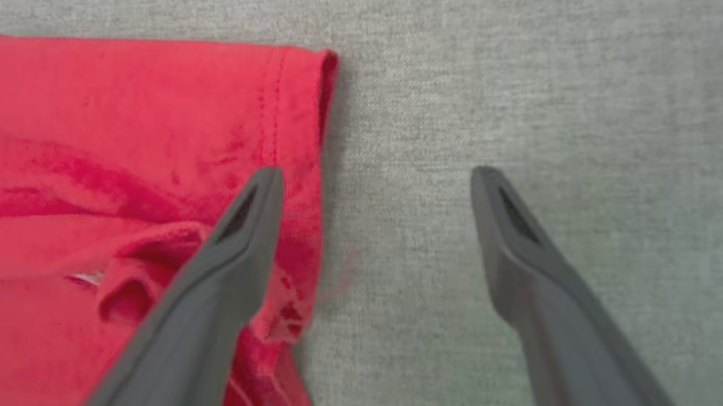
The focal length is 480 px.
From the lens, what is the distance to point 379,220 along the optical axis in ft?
0.459

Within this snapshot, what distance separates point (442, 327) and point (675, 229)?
2.64 inches

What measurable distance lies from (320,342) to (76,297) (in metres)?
0.081

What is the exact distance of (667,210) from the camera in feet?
0.401

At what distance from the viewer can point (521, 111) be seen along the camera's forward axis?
0.129 m

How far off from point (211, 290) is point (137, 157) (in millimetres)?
84

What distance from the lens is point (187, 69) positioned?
0.452 feet

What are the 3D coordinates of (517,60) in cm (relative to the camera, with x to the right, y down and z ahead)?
(4.4, -4.0, 12.9)

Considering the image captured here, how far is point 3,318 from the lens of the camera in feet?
0.547

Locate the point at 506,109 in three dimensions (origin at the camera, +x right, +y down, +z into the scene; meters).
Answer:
(0.041, -0.026, 0.130)

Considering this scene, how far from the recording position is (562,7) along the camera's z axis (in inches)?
4.96

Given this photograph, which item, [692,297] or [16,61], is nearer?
[692,297]

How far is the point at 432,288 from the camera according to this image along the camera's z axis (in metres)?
0.138

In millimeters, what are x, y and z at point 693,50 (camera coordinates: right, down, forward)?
(88, -40, 119)

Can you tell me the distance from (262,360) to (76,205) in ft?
0.258

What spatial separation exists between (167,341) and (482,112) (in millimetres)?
98

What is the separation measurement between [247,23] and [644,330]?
0.471ft

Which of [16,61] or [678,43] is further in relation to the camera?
[16,61]

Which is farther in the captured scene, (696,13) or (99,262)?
(99,262)

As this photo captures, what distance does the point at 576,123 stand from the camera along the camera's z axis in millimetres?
126

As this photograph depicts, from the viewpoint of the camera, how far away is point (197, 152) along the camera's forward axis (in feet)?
0.456
